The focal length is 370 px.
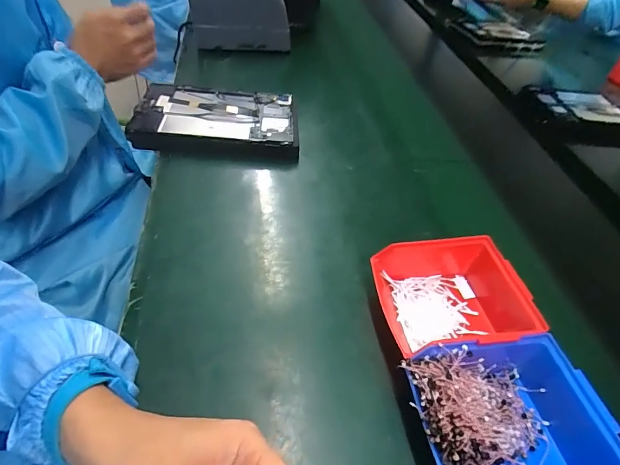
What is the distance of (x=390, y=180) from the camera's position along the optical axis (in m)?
0.526

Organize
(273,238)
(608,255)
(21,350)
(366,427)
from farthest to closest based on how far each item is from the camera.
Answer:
(608,255) > (273,238) > (366,427) > (21,350)

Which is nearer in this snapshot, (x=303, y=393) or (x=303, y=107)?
(x=303, y=393)

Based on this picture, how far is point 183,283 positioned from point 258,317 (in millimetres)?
93

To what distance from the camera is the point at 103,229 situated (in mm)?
623

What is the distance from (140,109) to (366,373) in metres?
0.504

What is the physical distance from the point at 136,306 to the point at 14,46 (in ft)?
1.122

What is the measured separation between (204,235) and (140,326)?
131 millimetres

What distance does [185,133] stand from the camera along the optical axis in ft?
1.831

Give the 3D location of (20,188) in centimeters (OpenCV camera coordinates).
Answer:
(-34.6, -5.3, 44.4)

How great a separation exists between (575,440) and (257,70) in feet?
2.767

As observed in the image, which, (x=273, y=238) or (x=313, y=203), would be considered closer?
(x=273, y=238)

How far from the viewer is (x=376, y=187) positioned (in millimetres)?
524

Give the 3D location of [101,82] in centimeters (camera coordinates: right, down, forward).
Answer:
(-28.6, -20.6, 51.1)

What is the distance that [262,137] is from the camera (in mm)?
563

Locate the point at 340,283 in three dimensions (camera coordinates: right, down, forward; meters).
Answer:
(0.035, 0.058, 0.426)

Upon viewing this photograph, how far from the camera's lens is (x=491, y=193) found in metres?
0.649

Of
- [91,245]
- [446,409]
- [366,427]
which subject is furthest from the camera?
[91,245]

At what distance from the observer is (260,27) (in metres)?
0.778

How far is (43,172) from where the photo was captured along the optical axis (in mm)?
455

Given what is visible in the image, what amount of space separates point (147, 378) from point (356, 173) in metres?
0.382

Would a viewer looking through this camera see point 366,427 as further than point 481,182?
No

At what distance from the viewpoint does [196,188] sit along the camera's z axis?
1.685ft
